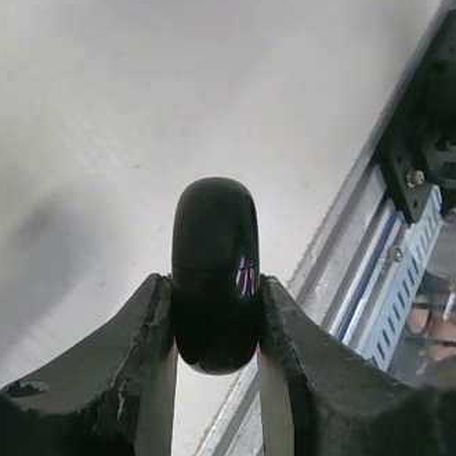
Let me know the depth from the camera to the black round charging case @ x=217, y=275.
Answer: Roughly 117 mm
